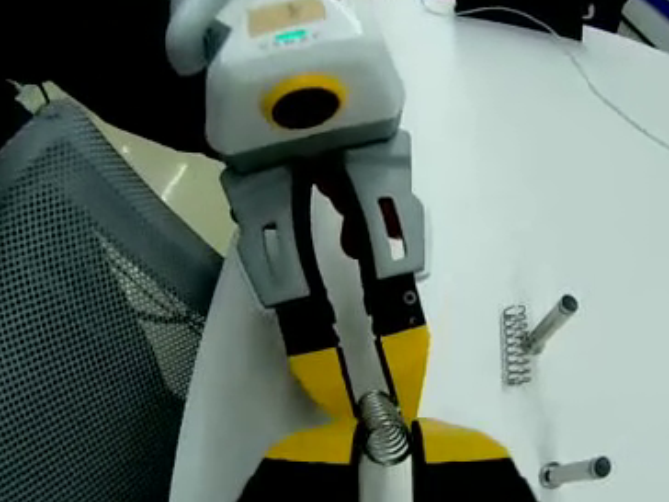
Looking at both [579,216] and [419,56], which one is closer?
[579,216]

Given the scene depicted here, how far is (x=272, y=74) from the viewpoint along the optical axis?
0.345 feet

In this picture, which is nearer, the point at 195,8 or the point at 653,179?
the point at 195,8

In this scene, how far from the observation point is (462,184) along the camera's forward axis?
0.31 metres

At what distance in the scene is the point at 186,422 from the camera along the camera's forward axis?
0.21 metres

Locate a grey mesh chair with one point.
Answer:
(72, 339)

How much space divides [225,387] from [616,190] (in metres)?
0.37

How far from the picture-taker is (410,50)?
449 mm

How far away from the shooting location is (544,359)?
217 millimetres

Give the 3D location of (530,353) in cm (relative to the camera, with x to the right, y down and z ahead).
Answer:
(12.4, 6.8, 22.1)

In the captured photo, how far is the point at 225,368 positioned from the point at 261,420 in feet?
0.14

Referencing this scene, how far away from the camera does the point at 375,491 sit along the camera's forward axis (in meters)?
0.18

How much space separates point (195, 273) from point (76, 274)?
9.5cm

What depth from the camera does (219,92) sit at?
0.362 feet

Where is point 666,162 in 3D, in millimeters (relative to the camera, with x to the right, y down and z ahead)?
(378, -101, 316)

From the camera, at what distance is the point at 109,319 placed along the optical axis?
0.671 ft

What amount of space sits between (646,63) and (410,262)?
2.287 feet

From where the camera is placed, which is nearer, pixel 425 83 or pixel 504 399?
pixel 504 399
